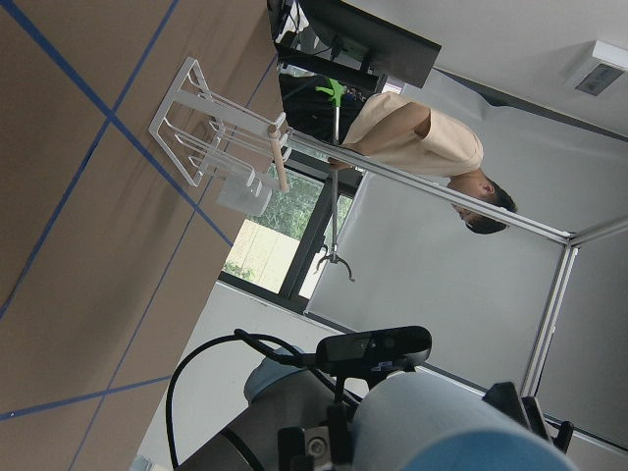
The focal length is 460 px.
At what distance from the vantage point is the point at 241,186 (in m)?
0.751

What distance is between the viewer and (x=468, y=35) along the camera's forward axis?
8.132 feet

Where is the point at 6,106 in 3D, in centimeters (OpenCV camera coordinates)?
(-27.9, -11.9, 41.1)

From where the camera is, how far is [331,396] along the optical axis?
41.5cm

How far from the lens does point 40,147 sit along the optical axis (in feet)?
1.546

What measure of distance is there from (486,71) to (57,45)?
8.883 feet

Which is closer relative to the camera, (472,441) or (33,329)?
(472,441)

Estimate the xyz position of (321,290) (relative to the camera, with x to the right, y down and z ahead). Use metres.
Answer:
(0.039, 0.299, 2.584)

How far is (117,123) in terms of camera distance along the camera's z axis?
57.9 cm

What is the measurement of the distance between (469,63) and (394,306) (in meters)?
1.497

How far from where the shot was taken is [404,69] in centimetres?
112.3

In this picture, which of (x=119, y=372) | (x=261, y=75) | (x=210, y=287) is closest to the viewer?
(x=119, y=372)

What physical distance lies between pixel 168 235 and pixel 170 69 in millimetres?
330

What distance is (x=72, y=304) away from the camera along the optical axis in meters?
0.643

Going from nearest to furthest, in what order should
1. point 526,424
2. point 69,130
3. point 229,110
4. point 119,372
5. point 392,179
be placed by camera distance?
1. point 526,424
2. point 69,130
3. point 229,110
4. point 119,372
5. point 392,179

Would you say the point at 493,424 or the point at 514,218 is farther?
the point at 514,218

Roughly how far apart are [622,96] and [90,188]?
2.762 meters

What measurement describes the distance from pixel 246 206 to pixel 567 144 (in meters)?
2.600

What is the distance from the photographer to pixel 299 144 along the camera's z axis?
4.567 ft

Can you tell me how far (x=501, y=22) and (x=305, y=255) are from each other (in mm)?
1616

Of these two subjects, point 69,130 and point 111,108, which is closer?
point 69,130

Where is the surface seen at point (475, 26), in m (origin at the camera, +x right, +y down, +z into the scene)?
(0.845, -1.115, 2.394)

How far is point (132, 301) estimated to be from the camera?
0.829m
